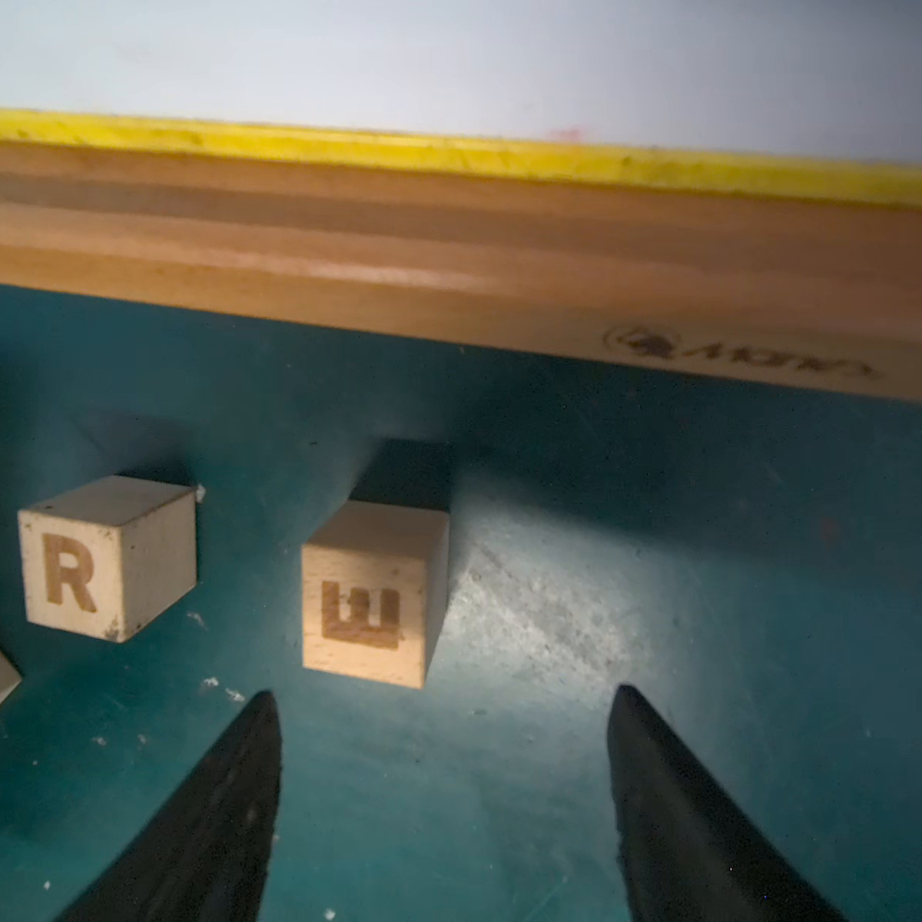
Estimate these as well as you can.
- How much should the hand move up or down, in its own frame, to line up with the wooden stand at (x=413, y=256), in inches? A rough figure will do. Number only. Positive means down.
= -3
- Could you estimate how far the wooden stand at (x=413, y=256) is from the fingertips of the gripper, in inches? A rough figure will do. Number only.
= 3
